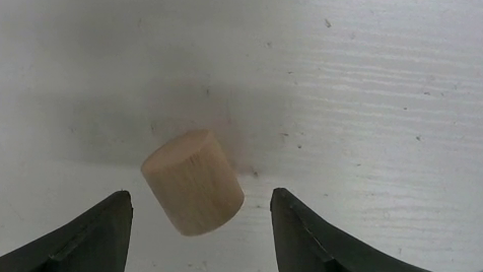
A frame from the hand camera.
Question: For the white worktop at column 375, row 21 to have a smaller x coordinate than the short wooden cylinder at column 193, row 181, which way must the x-axis increase across the image: right or left?
Answer: left

Question: If things can only be pushed leftward in the camera's view, which of the short wooden cylinder at column 193, row 181 or the white worktop at column 375, row 21 should be pushed to widen the gap between them?
Answer: the short wooden cylinder

Question: If detections are sorted by top-left-origin y in descending order, which comes first, the short wooden cylinder at column 193, row 181 or the white worktop at column 375, row 21?
Answer: the short wooden cylinder

